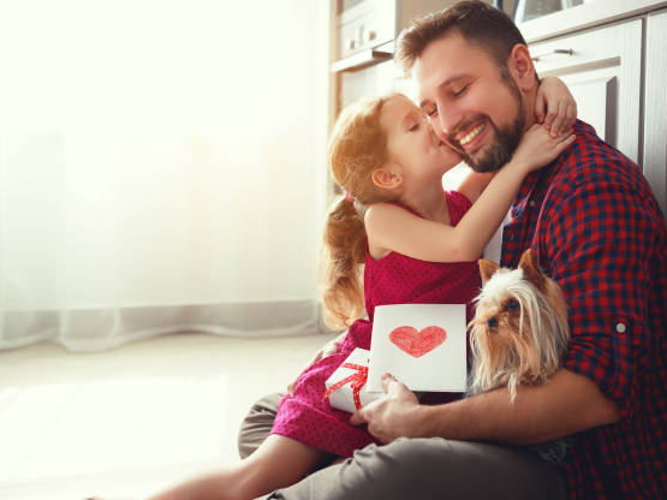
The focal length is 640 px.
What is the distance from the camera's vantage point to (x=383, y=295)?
1386 millimetres

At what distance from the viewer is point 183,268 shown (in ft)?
9.66

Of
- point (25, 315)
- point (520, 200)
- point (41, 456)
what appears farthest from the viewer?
point (25, 315)

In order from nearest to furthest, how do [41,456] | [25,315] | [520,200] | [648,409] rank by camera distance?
[648,409], [520,200], [41,456], [25,315]

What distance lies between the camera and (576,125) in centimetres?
116

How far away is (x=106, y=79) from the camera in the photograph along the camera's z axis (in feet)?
9.02

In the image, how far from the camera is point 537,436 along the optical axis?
96cm

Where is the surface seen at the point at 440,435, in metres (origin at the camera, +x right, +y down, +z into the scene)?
(0.17, 0.29, 1.00)

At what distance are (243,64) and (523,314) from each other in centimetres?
235

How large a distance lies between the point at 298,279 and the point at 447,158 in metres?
1.77

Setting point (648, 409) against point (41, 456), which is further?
point (41, 456)

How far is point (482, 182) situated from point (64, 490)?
1.28 metres

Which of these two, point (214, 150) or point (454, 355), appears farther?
point (214, 150)

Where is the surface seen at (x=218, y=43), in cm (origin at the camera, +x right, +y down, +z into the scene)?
(-52, -92, 287)

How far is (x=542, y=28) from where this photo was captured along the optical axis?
4.87 ft

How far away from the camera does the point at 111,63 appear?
2.74 metres

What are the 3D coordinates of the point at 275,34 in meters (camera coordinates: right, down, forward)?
(-0.26, -0.99, 2.94)

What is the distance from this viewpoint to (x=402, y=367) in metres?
1.10

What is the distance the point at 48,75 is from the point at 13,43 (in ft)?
0.55

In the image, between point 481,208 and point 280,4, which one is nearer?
point 481,208

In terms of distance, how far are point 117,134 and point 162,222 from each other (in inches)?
16.9

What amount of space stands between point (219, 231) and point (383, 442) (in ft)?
6.59

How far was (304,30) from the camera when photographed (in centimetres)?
297
